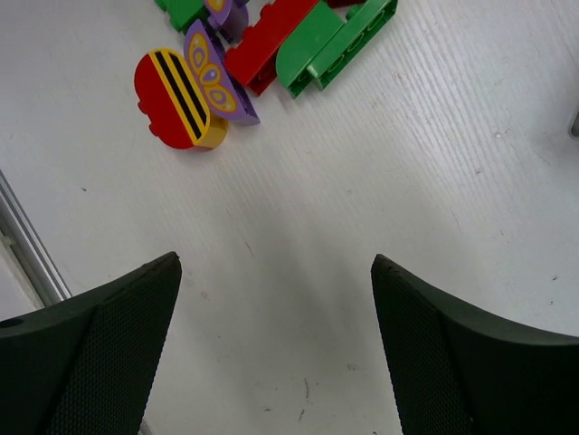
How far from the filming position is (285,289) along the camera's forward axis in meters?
0.254

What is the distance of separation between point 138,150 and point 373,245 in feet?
0.595

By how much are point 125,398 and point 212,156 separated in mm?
177

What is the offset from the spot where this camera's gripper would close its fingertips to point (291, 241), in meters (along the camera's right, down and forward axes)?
(0.008, -0.004, 0.098)

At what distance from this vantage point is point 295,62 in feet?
0.656

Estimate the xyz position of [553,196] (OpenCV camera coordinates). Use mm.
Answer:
(160, -16, 213)

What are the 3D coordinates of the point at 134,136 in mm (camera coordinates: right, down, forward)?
(-114, -63, 259)

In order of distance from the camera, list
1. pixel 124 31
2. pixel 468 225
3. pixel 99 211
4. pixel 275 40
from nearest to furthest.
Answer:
pixel 275 40, pixel 468 225, pixel 124 31, pixel 99 211

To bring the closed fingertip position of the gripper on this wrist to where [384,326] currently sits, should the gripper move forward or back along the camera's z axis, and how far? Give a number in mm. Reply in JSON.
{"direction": "back", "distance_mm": 19}

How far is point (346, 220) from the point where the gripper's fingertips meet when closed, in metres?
0.101

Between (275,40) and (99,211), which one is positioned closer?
(275,40)

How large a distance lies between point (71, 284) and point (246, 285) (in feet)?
0.497

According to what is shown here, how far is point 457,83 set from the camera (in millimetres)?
214

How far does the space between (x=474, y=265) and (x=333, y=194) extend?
0.334ft

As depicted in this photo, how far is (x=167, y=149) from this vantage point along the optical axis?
0.255m

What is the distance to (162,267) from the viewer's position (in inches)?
5.17

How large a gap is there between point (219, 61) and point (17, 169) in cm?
20.0

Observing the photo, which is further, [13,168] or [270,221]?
[13,168]

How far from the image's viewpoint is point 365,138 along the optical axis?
0.229 m

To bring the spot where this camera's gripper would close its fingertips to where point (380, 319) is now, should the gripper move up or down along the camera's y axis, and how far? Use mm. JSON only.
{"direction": "down", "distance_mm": 21}

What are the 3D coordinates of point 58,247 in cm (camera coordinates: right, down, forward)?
(-18.9, 2.0, 28.6)

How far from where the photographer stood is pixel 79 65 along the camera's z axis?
25.9cm

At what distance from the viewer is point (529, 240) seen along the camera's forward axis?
21.9 cm

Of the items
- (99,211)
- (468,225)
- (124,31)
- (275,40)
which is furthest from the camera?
(99,211)

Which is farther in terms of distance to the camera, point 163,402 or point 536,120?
point 163,402

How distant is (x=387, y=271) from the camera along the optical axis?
0.127 m

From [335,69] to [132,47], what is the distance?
14.7 centimetres
